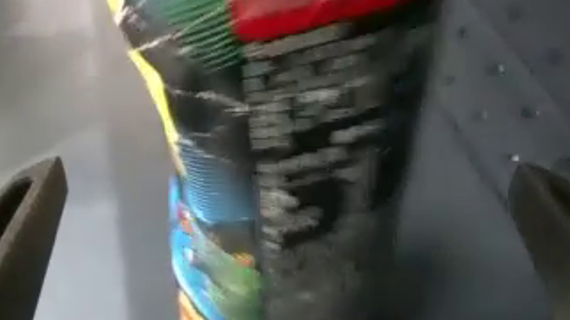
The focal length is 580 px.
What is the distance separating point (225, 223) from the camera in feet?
0.383

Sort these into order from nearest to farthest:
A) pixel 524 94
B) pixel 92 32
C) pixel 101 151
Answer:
1. pixel 524 94
2. pixel 101 151
3. pixel 92 32

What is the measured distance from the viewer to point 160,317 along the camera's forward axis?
21.8 centimetres

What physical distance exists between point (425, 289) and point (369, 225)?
11.2cm

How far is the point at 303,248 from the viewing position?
121 millimetres

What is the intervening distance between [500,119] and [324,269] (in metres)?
0.150

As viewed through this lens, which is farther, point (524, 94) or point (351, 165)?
point (524, 94)

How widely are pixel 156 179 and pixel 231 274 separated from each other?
0.471 ft

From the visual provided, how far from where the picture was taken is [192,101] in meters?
0.095

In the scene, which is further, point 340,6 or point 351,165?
point 351,165

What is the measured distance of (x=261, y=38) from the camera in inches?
3.37

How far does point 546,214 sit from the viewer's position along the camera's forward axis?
111mm

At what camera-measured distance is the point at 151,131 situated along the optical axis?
28.3 cm

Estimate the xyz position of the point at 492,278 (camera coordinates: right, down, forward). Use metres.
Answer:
(0.080, 0.046, 0.227)

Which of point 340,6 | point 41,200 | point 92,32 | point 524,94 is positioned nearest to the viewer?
point 340,6

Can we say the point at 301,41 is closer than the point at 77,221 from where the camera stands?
Yes

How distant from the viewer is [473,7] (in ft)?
0.835

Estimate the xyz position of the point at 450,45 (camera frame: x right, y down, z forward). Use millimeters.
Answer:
(75, -53, 276)

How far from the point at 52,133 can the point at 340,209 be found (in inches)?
8.33

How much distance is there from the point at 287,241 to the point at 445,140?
178 millimetres

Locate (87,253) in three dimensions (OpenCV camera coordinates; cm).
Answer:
(-8.3, 3.9, 23.7)

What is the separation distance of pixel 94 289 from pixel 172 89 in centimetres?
15.7

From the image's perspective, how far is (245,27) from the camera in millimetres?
84
